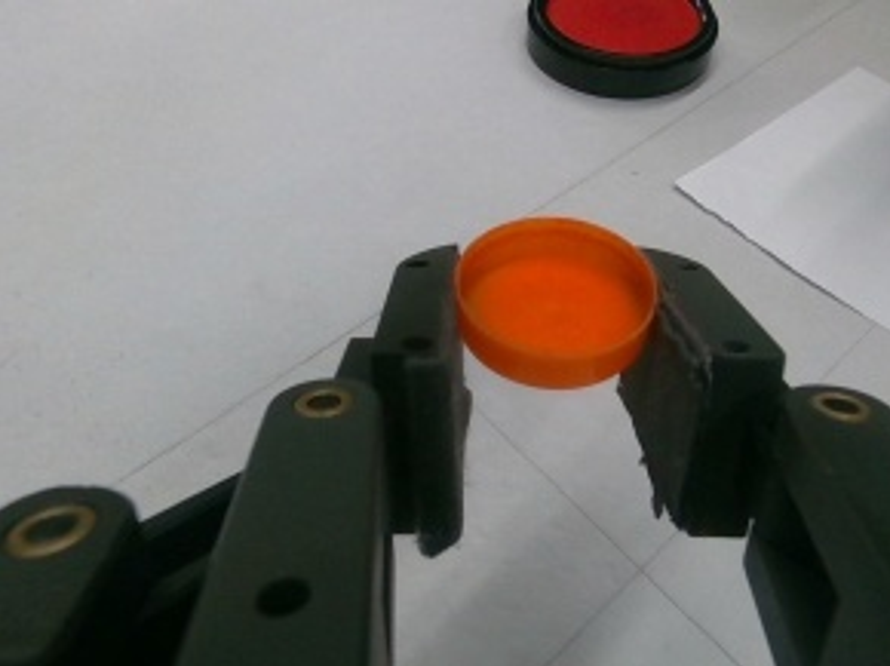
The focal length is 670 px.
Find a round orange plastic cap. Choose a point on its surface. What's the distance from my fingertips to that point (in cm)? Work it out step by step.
Where the fingertips would meet: at (529, 339), depth ≈ 10.8 cm
Round orange plastic cap: at (557, 302), depth ≈ 8.6 cm
Ahead = object depth - fingertip depth = 8.6 - 10.8 = -2.2 cm
Right of the fingertips ≈ 0.3 cm
Down from the fingertips ≈ -0.4 cm
Total distance = sqrt(ahead^2 + right^2 + down^2) = sqrt((-2.2)^2 + 0.3^2 + (-0.4)^2) = 2.3 cm
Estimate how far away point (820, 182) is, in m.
0.211
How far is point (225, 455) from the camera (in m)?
0.154
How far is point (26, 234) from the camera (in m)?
0.189
